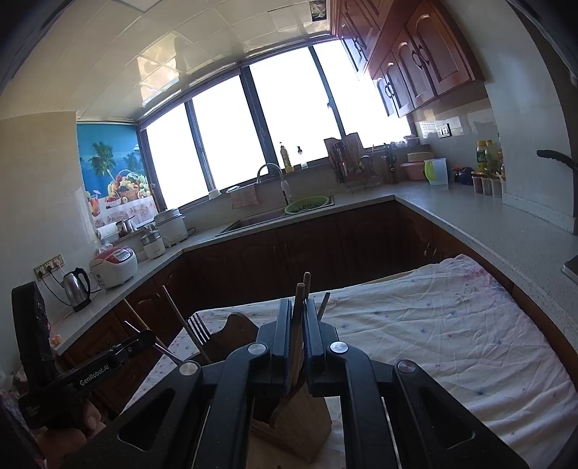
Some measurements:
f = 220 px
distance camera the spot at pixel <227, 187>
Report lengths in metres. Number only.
2.02
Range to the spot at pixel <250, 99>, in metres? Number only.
1.68
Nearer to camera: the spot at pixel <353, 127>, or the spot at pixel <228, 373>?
spot at pixel <228, 373>
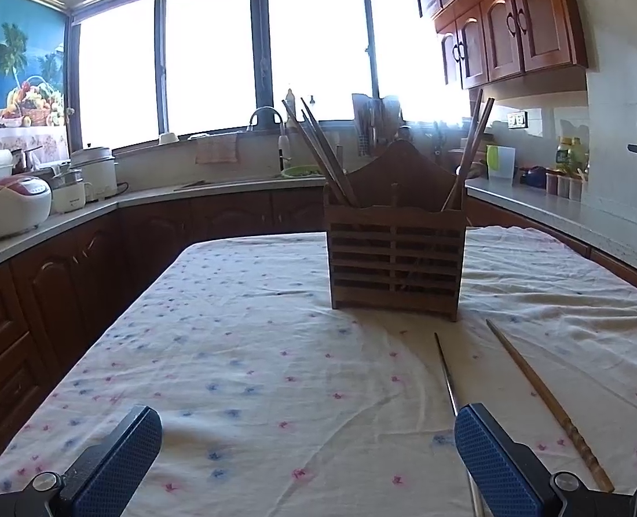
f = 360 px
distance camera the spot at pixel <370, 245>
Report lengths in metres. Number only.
0.37
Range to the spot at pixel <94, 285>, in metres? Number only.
1.23
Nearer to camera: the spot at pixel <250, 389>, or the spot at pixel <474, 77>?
spot at pixel <250, 389>
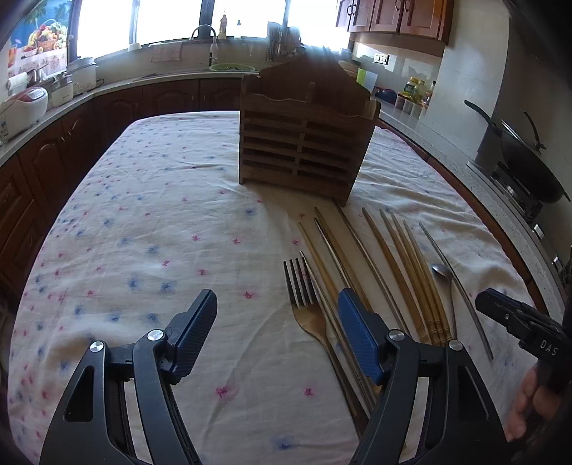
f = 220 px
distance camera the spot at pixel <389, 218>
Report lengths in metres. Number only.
0.27
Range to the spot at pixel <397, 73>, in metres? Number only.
1.05
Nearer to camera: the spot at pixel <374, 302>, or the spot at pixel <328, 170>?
spot at pixel <374, 302>
